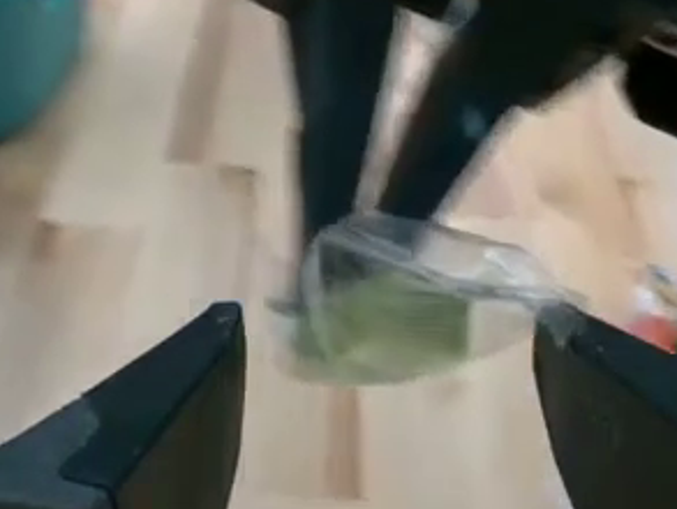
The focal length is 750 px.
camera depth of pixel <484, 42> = 12.8 cm
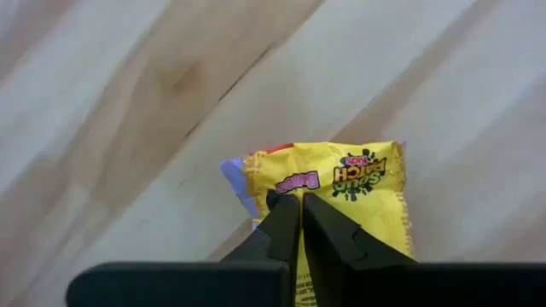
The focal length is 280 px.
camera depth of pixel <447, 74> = 11.8 cm
